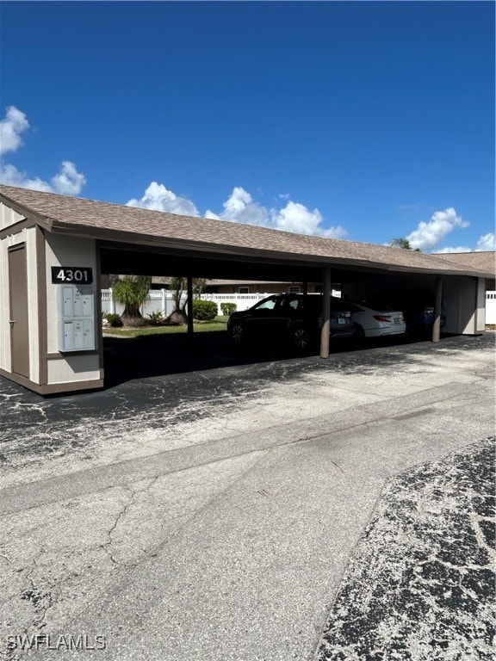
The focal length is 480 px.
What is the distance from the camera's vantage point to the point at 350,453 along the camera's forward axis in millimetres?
5133

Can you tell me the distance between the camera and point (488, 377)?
9930 millimetres

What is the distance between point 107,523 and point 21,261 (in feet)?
20.4

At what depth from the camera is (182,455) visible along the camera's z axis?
16.8ft

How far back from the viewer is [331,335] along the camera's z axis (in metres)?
14.0

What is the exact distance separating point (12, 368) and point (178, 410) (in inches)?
154

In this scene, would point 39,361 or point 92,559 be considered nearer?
point 92,559

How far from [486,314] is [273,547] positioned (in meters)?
25.0

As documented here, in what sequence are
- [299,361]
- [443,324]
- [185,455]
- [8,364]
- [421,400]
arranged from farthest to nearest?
1. [443,324]
2. [299,361]
3. [8,364]
4. [421,400]
5. [185,455]

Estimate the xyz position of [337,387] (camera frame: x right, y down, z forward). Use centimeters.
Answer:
(164, 105, 885)

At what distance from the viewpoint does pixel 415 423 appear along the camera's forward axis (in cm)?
636

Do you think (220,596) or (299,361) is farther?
(299,361)

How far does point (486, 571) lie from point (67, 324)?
675 centimetres

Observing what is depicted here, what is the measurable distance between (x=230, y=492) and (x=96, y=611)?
1669 mm

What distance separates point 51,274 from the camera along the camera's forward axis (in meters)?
7.71

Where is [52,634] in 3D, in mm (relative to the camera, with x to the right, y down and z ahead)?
(-983, 1534, 2424)

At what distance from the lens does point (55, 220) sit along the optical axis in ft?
23.5

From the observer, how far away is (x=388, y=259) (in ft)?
52.5

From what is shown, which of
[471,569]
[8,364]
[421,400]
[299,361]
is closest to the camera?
[471,569]

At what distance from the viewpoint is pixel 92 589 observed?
2787mm

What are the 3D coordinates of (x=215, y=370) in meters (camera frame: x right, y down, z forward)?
(-0.73, 0.90, 10.85)

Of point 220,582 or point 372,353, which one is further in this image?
point 372,353

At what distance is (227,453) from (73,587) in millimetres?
2510
